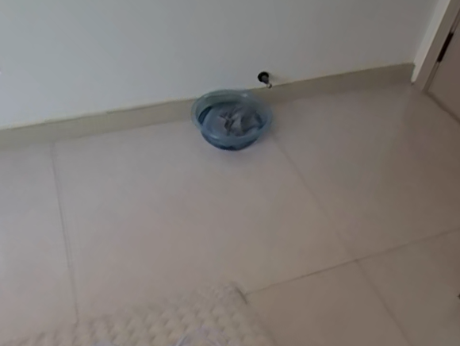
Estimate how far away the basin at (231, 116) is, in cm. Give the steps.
Endpoints: (192, 119), (271, 119)
Physical span: about 29.4 cm
Span in pixels = 271 - 192 = 79 px
Focal length: about 450 px
Distance = focal length * physical span / span in pixels = 450 * 29.4 / 79 = 167.5 cm
